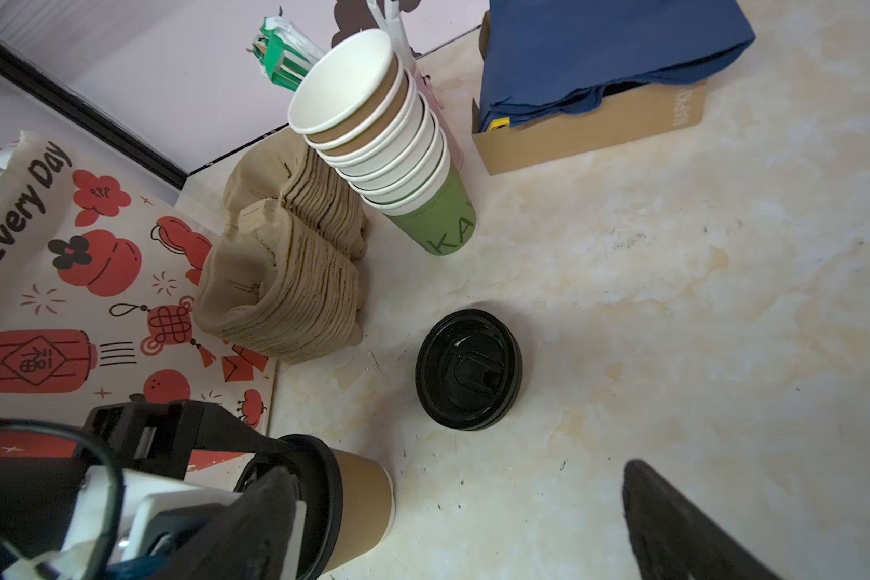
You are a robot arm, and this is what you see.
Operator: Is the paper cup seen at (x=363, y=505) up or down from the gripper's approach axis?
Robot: Down
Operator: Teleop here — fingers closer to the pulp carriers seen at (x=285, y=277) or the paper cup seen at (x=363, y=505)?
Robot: The paper cup
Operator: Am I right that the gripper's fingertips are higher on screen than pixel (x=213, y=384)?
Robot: No
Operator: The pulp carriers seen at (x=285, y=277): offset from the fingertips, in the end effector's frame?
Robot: 13.9 cm to the left; 3.0 cm down; 18.7 cm forward
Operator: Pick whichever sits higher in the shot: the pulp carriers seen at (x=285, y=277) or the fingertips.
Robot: The pulp carriers seen at (x=285, y=277)
